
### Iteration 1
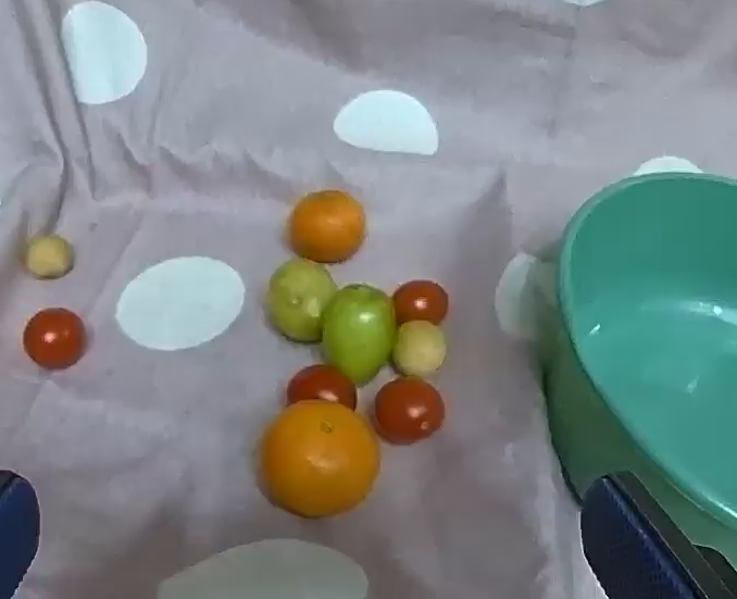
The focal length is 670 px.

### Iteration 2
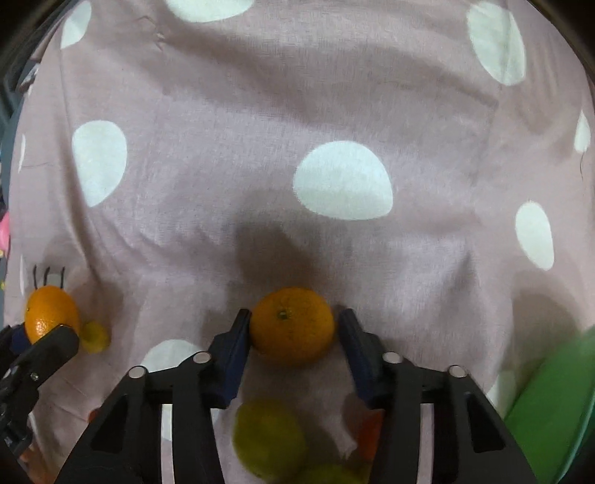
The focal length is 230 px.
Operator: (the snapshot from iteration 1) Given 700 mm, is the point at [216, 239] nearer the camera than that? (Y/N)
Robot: Y
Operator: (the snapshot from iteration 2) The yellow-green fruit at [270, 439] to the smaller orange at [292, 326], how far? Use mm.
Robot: approximately 52 mm
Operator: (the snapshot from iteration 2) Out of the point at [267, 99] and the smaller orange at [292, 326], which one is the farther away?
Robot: the point at [267, 99]
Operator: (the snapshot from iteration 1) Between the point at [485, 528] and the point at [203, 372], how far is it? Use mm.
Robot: approximately 152 mm
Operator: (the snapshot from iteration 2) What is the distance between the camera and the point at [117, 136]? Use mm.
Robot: approximately 118 mm
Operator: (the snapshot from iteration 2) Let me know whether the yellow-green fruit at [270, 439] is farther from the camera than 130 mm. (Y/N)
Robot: N
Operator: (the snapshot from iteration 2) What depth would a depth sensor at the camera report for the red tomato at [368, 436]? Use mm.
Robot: approximately 76 mm
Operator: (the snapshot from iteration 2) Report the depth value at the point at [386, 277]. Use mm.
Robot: approximately 115 mm
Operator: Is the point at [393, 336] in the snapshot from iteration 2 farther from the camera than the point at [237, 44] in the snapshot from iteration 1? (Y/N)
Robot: N
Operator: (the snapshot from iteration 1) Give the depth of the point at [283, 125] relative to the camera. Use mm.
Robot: approximately 408 mm
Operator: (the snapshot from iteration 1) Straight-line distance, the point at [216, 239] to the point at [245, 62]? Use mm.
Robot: approximately 128 mm
